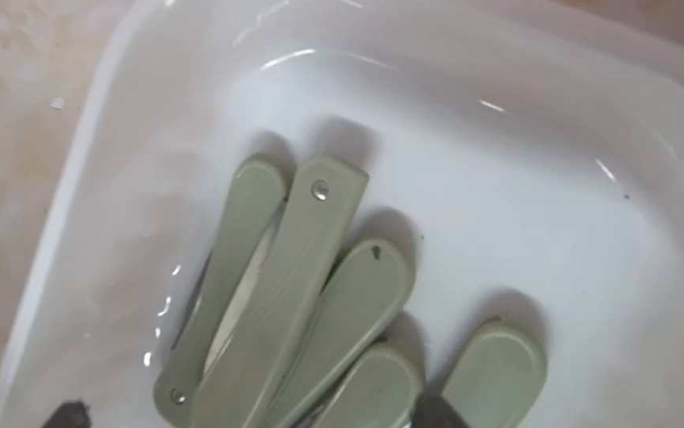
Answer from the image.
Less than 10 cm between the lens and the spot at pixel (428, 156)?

No.

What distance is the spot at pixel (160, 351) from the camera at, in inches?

8.2 in.

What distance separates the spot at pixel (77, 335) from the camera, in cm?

17.0 cm.

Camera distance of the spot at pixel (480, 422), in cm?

18.4 cm.

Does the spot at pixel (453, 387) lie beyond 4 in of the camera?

Yes.

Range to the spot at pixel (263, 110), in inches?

7.5 in.

